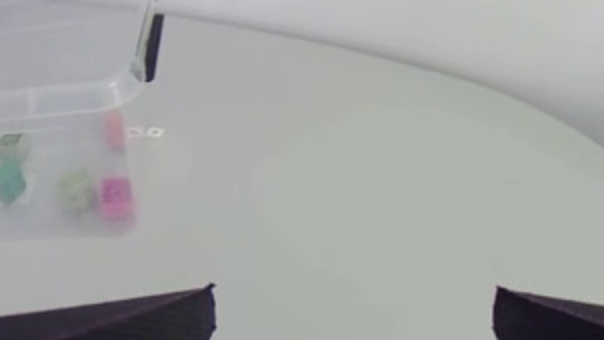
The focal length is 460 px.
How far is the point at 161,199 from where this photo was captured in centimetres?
43.0

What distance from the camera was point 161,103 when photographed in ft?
1.741

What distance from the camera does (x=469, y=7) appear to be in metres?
0.581

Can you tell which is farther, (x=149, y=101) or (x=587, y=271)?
(x=149, y=101)

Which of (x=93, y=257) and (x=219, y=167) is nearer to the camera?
(x=93, y=257)

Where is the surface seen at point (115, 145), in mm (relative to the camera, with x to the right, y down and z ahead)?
(-150, -20, 344)

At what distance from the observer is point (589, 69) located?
1.917 feet

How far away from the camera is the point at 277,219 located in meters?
0.428

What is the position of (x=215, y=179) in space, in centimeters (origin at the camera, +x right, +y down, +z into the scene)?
(-8.8, 0.9, 45.6)

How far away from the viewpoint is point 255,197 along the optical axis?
44.4 cm

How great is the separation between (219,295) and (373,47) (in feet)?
1.482

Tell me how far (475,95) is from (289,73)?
270 mm

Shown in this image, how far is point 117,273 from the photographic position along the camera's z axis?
1.203ft

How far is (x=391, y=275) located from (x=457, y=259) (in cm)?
7.2

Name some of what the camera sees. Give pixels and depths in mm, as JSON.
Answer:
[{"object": "container", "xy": [1, 99], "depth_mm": 247}]

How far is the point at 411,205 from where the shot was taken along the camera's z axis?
1.502 ft

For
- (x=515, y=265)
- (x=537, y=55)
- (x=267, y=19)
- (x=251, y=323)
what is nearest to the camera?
(x=251, y=323)

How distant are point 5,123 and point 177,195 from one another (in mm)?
202
